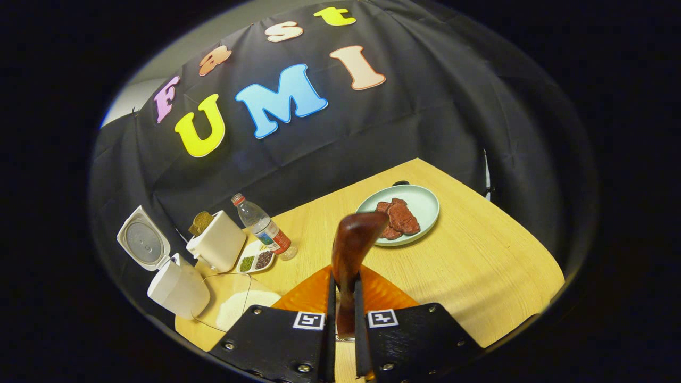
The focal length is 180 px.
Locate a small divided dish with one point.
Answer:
(252, 261)

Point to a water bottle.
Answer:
(263, 228)

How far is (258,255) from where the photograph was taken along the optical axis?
450 mm

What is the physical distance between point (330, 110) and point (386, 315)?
726mm

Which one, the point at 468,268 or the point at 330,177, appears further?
the point at 330,177

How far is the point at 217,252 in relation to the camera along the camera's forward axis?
0.422 metres

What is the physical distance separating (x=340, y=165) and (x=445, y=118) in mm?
521

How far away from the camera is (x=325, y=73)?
544 mm

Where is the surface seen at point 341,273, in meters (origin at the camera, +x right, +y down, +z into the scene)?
(0.000, 0.060, 0.103)

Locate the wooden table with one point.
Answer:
(478, 266)

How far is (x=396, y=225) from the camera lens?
0.327 m

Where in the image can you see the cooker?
(178, 290)

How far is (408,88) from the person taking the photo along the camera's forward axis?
21.76 inches

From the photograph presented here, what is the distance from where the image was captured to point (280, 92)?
22.58 inches

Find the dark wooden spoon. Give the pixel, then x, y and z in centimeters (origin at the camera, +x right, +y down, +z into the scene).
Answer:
(355, 239), at (0.7, 2.6, 8.3)

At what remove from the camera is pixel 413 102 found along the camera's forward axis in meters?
0.579

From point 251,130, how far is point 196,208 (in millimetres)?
654

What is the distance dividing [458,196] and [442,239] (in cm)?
14.0

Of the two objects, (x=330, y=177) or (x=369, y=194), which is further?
(x=330, y=177)

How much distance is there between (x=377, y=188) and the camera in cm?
53.8

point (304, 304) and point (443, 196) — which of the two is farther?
point (443, 196)

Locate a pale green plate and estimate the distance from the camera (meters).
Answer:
(423, 205), 0.352 meters

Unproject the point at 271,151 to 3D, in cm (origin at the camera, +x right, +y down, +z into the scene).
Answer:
(-30.6, -21.2, 68.8)
